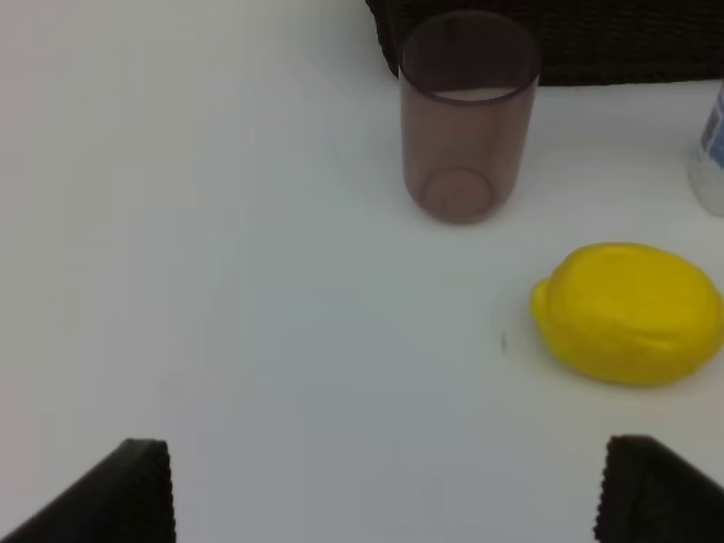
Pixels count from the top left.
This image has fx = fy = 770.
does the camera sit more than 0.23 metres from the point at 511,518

yes

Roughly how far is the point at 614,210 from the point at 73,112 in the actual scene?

32.9 centimetres or so.

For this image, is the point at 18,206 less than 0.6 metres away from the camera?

yes

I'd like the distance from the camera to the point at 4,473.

The depth is 34.8 centimetres.

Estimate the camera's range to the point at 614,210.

I'd say 44.0 centimetres.

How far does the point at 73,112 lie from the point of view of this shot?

That's 48.3 centimetres.

